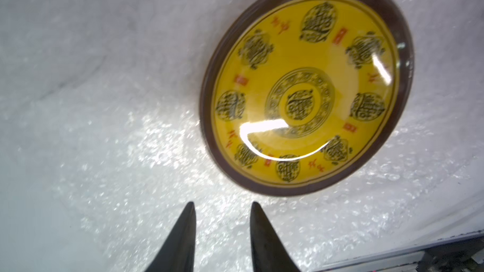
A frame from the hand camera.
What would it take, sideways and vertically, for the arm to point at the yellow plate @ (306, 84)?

Right: 0.06 metres, up: 0.04 metres

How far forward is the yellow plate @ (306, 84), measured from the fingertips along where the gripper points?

0.07 metres

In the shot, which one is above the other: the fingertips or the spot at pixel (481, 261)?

The fingertips

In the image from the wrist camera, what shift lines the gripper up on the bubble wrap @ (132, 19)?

Left: 0.06 metres, up: 0.09 metres

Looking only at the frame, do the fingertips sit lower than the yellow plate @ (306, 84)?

Yes

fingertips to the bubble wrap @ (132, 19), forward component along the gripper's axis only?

0.06 metres

